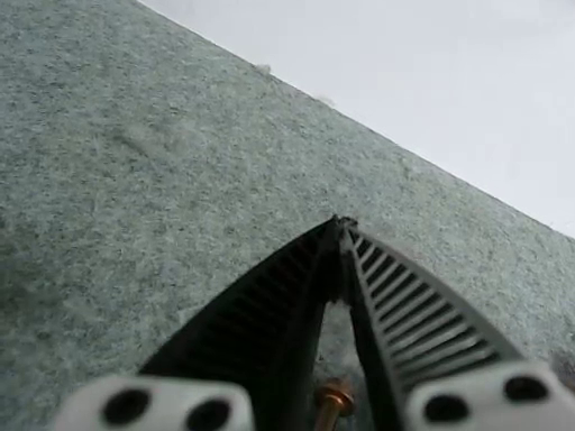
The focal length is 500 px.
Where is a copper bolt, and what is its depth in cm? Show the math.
Pixel: (332, 396)
Opposite edges: (317, 404), (353, 404)
Apparent span = 353 - 317 = 36 px
Physical span ≈ 1.7 cm
Distance from the camera = focal length * physical span / apparent span = 500 * 1.7 / 36 = 23.6 cm
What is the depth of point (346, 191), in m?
0.386
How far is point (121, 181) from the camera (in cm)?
27.5
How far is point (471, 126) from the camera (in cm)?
48.5
